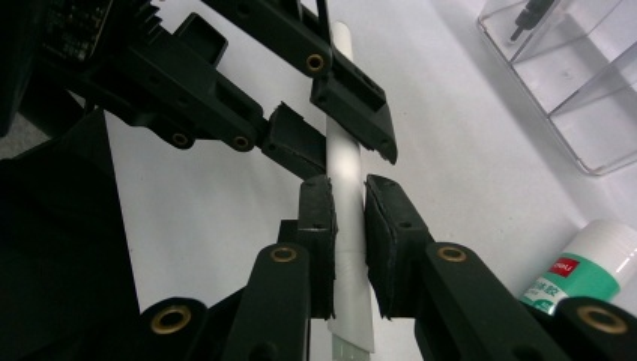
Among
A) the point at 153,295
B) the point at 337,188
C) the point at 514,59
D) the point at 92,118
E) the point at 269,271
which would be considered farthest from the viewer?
the point at 92,118

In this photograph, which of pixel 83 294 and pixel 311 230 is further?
pixel 83 294

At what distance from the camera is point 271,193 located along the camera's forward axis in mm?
190

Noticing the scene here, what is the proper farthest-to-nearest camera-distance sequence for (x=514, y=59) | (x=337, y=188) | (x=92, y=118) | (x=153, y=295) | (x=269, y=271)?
(x=92, y=118) > (x=514, y=59) > (x=153, y=295) > (x=337, y=188) > (x=269, y=271)

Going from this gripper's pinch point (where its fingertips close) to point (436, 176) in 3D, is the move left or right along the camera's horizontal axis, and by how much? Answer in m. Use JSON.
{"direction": "right", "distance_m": 0.059}

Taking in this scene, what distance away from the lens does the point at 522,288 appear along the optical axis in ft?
0.546

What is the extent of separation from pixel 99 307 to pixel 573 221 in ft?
0.941

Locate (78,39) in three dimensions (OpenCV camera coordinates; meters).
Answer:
(-0.068, -0.040, 0.092)

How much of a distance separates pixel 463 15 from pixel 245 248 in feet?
0.694

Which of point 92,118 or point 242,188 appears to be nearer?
point 242,188

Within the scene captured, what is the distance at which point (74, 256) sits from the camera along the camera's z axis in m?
0.221

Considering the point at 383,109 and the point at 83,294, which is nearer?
the point at 383,109

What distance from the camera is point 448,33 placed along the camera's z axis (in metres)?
0.220

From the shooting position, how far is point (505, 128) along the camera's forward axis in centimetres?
19.6

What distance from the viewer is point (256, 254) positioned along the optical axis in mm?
179

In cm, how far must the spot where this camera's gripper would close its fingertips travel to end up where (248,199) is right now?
9.2

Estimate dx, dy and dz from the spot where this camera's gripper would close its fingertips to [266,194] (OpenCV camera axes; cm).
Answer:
(-3.9, 0.2, 7.8)

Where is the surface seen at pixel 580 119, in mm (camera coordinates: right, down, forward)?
(157, -36, 194)

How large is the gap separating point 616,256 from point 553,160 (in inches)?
2.43

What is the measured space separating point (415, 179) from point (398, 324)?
0.257ft

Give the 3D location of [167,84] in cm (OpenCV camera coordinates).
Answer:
(-4.8, -3.1, 10.4)

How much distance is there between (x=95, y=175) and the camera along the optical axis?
0.949 feet

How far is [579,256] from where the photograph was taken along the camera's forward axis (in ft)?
0.494

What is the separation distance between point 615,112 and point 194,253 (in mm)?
259

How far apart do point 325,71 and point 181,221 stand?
137 millimetres

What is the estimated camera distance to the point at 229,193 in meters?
0.192

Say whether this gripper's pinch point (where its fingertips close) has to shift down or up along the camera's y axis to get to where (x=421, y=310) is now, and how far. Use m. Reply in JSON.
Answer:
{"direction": "down", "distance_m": 0.021}
